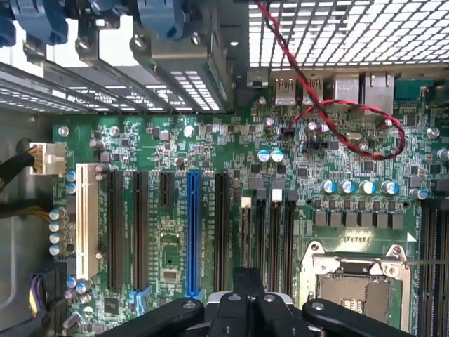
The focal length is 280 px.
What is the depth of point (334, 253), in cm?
19.9
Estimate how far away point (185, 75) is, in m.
0.12
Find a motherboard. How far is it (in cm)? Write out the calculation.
Location: (169, 201)
Edges: (54, 209), (421, 207)
Apparent size = sqrt((421 - 54)^2 + (209 - 207)^2) = 367 px
True size ≈ 27.1 cm
Distance from the camera = focal length * true size / apparent size = 280 * 27.1 / 367 = 20.7 cm
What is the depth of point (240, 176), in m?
0.20
